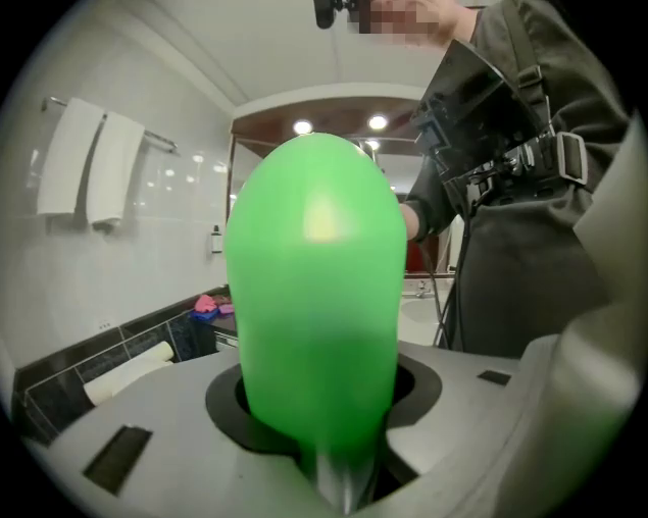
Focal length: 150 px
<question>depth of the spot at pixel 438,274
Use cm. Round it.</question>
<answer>104 cm</answer>
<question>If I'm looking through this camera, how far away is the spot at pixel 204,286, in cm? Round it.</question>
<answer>75 cm</answer>
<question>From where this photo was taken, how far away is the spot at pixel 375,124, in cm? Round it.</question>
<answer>83 cm</answer>
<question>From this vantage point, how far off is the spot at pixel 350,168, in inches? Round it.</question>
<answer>2 in</answer>
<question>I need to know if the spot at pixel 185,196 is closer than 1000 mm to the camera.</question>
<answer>yep</answer>
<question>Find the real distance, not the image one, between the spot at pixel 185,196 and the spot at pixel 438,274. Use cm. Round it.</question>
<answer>172 cm</answer>
